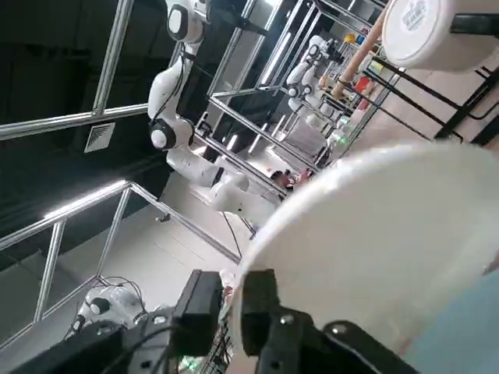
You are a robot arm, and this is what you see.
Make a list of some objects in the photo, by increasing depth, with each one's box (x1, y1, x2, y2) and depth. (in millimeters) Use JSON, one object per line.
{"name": "light blue object", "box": [404, 271, 499, 374], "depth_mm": 165}
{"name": "white plastic container", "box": [382, 0, 499, 72], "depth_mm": 295}
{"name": "black metal rack", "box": [365, 57, 499, 139], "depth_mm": 402}
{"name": "white air vent", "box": [84, 122, 115, 153], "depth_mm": 4131}

